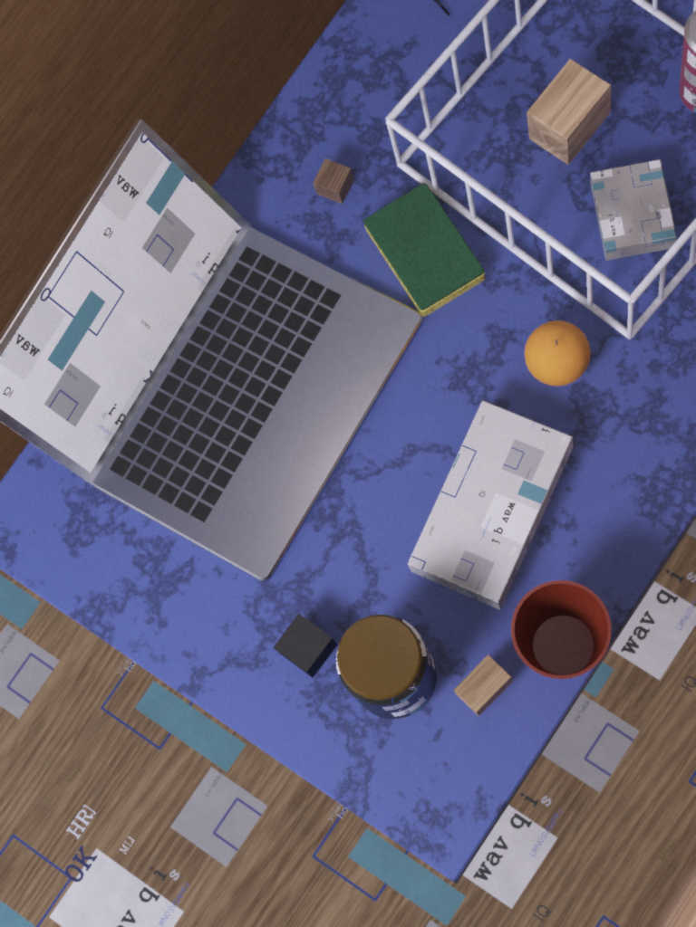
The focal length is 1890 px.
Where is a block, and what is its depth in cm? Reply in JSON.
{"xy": [305, 645], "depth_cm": 175.9}
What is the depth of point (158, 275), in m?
1.835
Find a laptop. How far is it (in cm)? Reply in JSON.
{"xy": [195, 359], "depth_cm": 187.4}
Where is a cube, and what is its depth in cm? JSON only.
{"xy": [333, 181], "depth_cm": 188.4}
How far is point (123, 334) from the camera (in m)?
1.826
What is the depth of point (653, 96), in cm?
189.4
